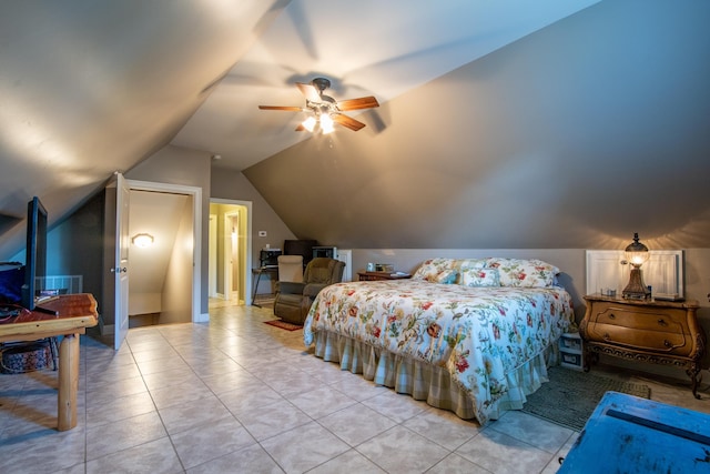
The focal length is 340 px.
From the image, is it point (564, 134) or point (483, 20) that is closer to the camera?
point (483, 20)

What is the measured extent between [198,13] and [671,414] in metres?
2.37

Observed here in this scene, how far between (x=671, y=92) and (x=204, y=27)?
2940 mm

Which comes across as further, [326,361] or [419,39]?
[326,361]

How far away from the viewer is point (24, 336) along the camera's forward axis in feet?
6.48

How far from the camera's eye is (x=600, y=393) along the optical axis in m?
2.69

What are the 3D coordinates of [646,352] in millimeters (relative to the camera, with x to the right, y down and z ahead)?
(2382, 944, 2807)

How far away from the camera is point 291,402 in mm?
2520

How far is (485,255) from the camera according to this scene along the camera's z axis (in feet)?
15.0

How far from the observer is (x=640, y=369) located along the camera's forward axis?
325cm

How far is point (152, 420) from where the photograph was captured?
228 centimetres

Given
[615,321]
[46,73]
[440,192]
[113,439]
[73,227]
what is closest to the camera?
[46,73]

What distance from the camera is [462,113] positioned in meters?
3.21

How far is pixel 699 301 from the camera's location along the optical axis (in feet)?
9.75

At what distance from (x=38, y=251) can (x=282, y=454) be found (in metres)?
2.29

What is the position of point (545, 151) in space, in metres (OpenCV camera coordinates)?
(1.69, -0.76, 3.05)

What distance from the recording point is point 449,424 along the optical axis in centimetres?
222

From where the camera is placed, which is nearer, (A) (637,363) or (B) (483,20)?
(B) (483,20)

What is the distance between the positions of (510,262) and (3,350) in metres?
5.20

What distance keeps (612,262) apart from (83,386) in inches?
195

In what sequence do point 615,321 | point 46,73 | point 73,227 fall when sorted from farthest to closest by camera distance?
point 73,227, point 615,321, point 46,73

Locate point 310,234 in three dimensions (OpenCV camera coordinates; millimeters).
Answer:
(-917, -45, 7004)

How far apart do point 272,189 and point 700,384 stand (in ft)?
19.9
